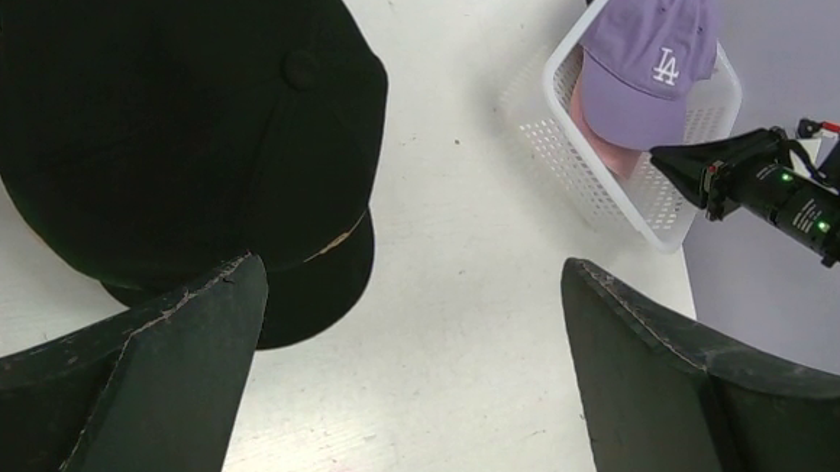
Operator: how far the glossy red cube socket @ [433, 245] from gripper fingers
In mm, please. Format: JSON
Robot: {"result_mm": null}
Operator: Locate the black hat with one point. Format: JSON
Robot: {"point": [168, 115]}
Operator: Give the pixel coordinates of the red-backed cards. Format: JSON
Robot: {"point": null}
